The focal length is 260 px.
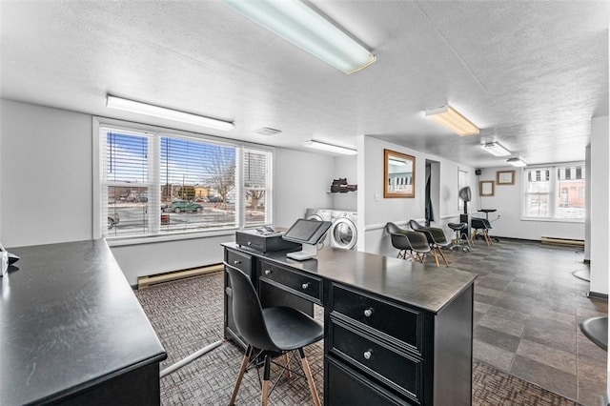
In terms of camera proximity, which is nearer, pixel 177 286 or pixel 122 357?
pixel 122 357

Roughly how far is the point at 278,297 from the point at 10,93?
347 cm

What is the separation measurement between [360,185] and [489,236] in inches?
264

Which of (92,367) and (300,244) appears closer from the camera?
(92,367)

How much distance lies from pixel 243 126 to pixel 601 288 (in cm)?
538

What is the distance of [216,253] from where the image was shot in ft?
15.4

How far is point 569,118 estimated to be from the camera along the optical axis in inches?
132

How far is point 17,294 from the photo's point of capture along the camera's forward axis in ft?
3.90

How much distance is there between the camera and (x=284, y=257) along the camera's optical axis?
1936 mm

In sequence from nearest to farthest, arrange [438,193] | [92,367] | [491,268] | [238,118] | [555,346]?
[92,367] < [555,346] < [238,118] < [491,268] < [438,193]

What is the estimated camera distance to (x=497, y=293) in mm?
3705

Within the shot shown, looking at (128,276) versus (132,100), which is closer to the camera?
(132,100)

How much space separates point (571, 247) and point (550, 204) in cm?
132

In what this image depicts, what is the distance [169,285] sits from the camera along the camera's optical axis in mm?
3930

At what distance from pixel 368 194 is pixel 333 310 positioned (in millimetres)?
3261

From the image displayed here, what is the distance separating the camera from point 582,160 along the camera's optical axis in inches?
274

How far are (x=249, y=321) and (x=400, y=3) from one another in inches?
74.9

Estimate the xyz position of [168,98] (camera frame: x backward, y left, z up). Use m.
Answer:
(-2.76, 1.45, 1.10)

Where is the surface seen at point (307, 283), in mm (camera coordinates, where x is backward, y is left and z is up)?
(-1614, -15, -498)

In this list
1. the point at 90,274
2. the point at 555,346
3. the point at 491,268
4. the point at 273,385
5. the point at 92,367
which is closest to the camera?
the point at 92,367

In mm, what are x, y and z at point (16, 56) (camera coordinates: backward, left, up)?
(-1959, 2164, 1098)

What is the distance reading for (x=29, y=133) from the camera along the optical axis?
301 cm

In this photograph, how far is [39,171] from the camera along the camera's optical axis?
308 cm
